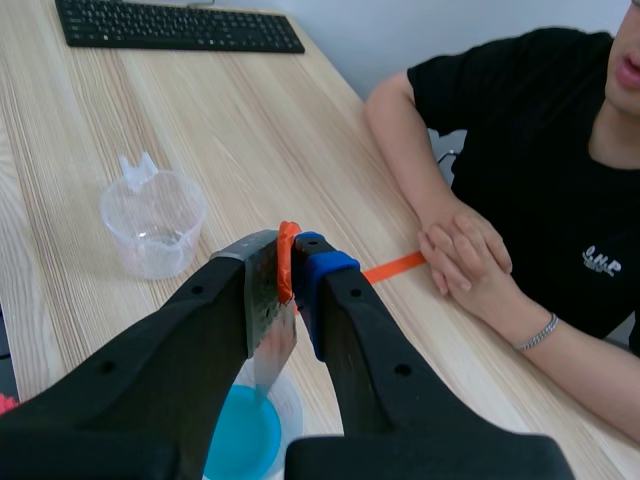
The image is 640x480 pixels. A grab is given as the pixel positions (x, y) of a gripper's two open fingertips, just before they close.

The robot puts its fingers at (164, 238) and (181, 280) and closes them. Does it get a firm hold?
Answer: Yes

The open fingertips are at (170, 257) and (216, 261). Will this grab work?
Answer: No

